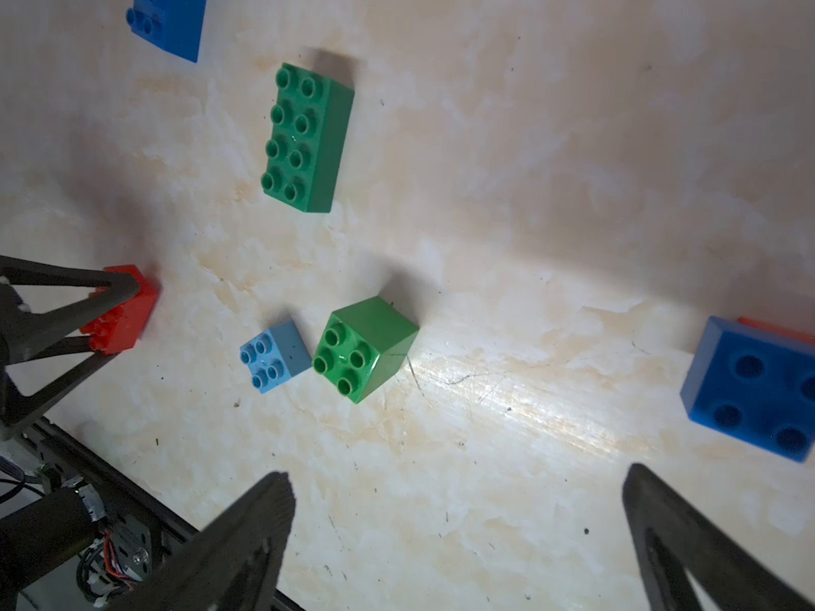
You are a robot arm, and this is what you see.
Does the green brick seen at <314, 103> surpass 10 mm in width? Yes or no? yes
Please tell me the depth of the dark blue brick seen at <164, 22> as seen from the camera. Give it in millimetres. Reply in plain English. Close to 197 mm.
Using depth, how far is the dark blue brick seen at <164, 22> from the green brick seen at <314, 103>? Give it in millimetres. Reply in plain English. It comes to 115 mm.
